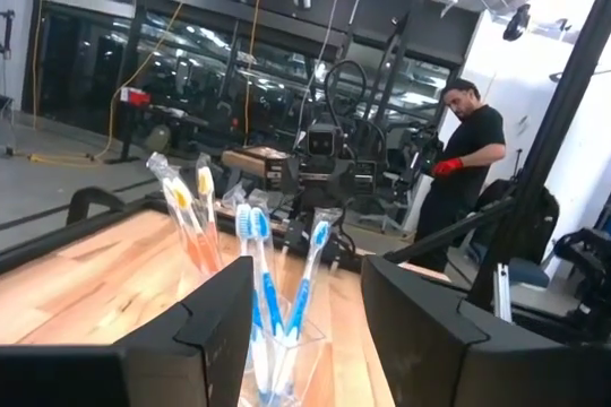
Would you say the toothbrush at 290,340 is less than 0.4 metres from the gripper's fingertips? Write 1 for yes and 0 for no. 1
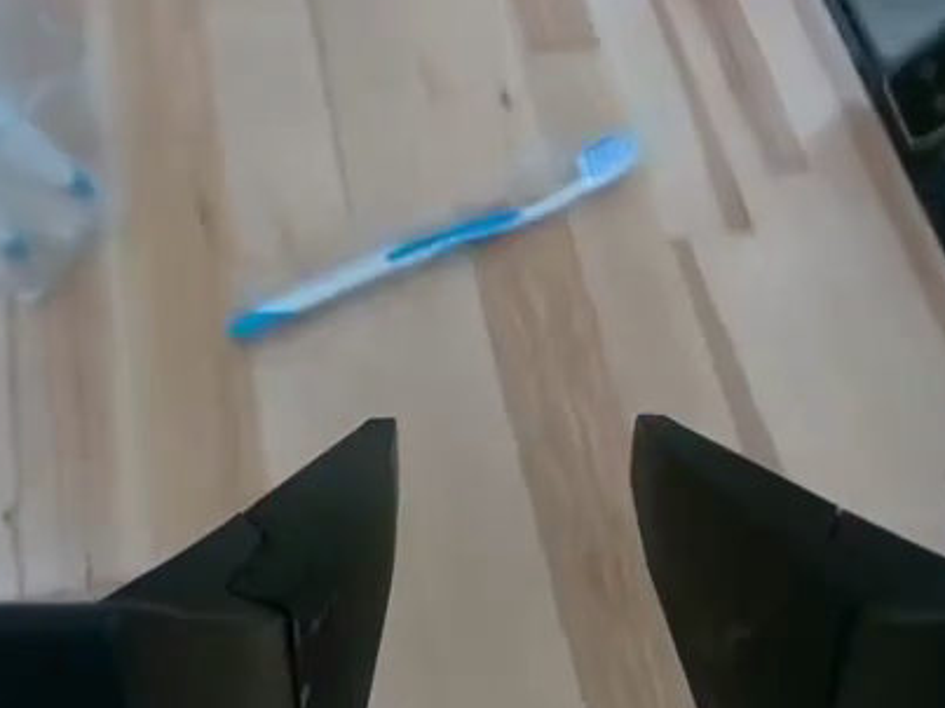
Would you say the toothbrush at 608,158 is less than 0.6 metres from the gripper's fingertips? Write 1 for yes and 0 for no. 1
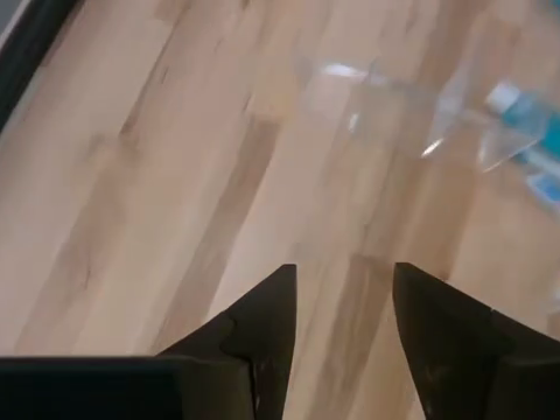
Would you say the white cap at 505,93 is less than 0.7 metres from the gripper's fingertips? Write 1 for yes and 0 for no. 1
